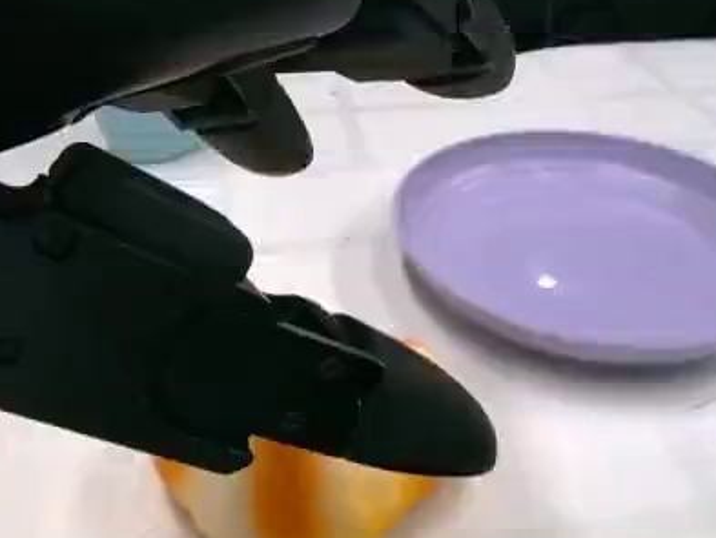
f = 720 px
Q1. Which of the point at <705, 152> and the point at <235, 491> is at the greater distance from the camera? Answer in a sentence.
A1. That's the point at <705, 152>.

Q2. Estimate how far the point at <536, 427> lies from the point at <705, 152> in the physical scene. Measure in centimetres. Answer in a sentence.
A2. I get 29.4cm.

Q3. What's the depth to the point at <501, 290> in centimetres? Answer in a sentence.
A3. The depth is 35.0cm.

